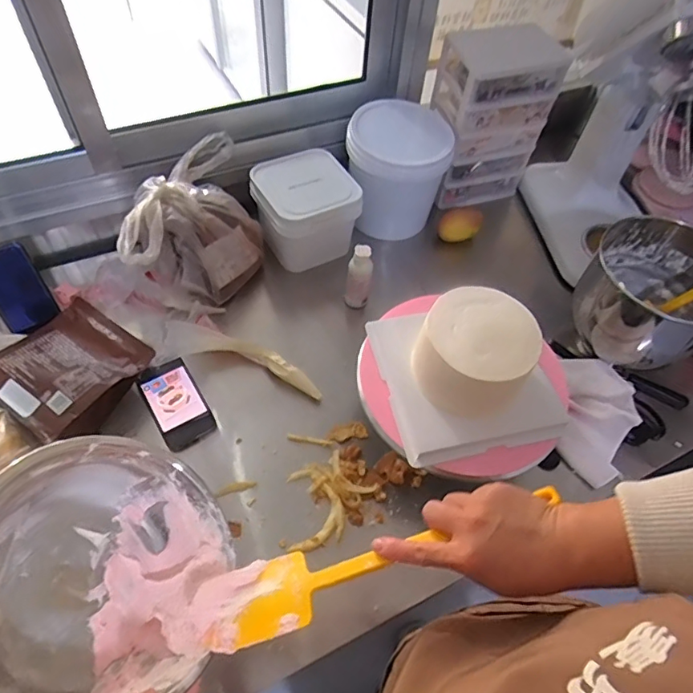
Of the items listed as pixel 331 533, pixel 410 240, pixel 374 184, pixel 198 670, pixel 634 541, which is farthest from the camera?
pixel 410 240

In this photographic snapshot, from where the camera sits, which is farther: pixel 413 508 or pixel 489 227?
pixel 489 227

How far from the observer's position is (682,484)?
378 millimetres

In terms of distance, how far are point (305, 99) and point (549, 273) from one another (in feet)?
1.944

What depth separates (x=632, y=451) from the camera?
0.792 meters

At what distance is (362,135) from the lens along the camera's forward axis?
899 millimetres

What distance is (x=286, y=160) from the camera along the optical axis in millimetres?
920

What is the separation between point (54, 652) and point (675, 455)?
2.826 ft

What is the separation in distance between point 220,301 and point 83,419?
0.931 ft

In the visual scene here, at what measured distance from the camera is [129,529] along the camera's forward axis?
50.5cm

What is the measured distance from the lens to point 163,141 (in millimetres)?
1024

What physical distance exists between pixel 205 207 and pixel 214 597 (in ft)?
1.923

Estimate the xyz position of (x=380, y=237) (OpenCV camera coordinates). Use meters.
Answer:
(0.070, -0.224, 1.033)

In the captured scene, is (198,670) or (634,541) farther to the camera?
(198,670)

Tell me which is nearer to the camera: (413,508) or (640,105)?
(413,508)

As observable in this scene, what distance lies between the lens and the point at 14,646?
40.4 centimetres

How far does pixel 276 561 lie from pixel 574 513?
0.266 meters

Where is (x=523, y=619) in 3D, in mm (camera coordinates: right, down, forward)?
(145, 223, 413)

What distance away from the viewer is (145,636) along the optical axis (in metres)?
0.461

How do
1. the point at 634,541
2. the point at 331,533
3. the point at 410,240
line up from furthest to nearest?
the point at 410,240
the point at 331,533
the point at 634,541

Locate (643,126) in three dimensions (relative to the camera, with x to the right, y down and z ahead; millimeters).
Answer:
(538, -398, 914)

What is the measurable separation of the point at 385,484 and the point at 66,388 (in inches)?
18.60

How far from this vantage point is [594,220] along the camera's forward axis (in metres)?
1.046
